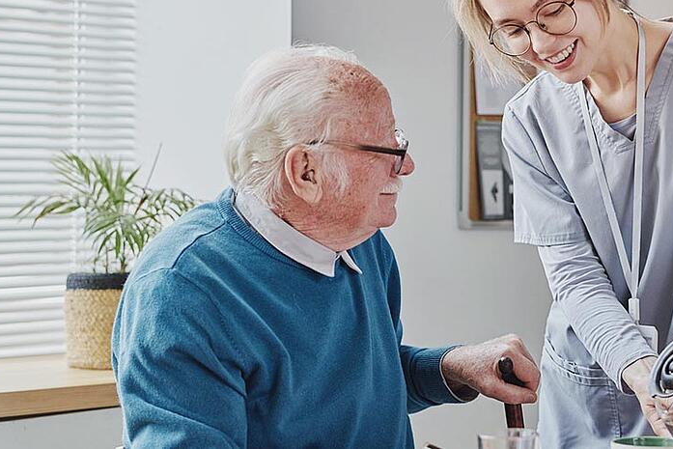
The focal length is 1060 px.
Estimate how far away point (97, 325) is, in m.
2.305
